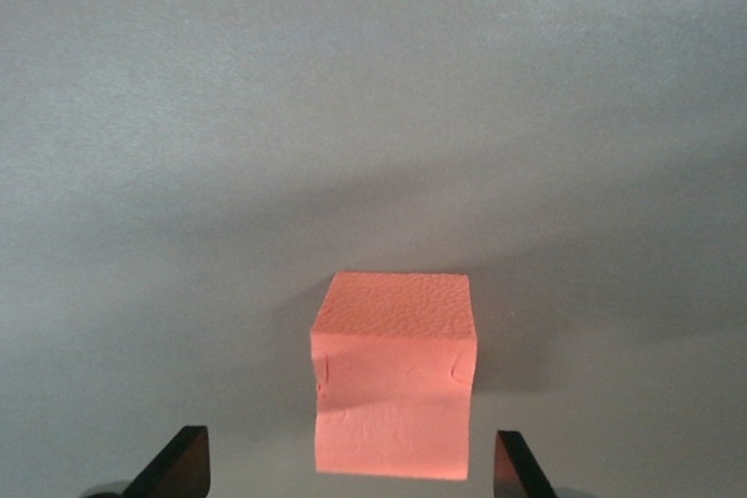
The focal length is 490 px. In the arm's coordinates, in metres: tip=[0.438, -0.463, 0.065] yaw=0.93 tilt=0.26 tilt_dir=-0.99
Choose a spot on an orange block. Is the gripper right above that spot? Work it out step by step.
Orange block: at (392, 372)
Where the gripper would land: (357, 434)
Error right in the image ≈ 0.012 m
Error up in the image ≈ 0.025 m
Image right, in the arm's axes = (cos(yaw), sin(yaw)) = (cos(0.93), sin(0.93)) = (0.598, 0.802)
Image up, in the arm's axes = (-sin(yaw), cos(yaw)) = (-0.802, 0.598)
Move = error right * image right + error up * image up = 0.012 * (0.598, 0.802) + 0.025 * (-0.802, 0.598) = (-0.013, 0.025) m
Target = tip + move = (0.438, -0.463) + (-0.013, 0.025) = (0.425, -0.438) m
Length of the move = sqrt((-0.013)^2 + 0.025^2) = 0.028 m
Lined up (within 0.02 m)? 0.028 >= 0.02, so no
